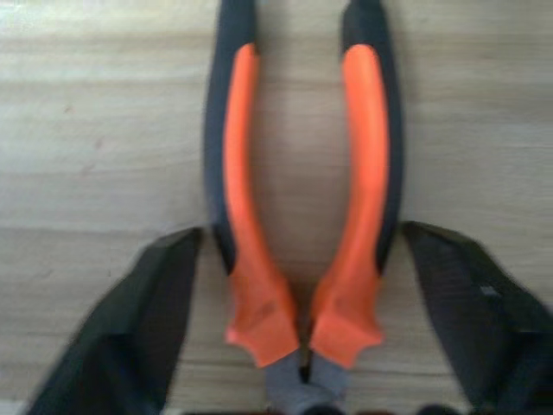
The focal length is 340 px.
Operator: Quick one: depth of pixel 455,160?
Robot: 10.1 centimeters
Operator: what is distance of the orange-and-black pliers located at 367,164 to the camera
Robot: 8.9 centimeters
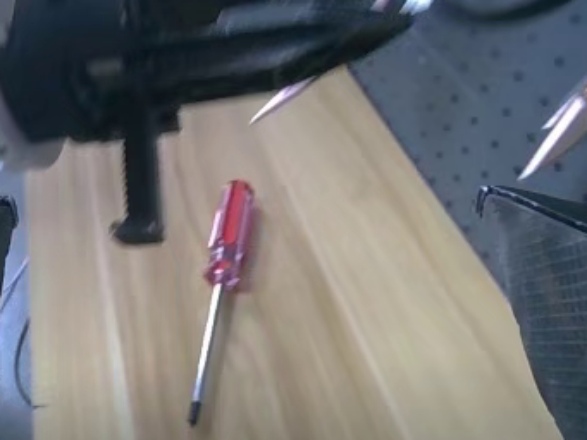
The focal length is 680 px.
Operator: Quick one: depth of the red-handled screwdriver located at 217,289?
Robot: 44.6 centimeters
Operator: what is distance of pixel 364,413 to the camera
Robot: 40.1 centimeters
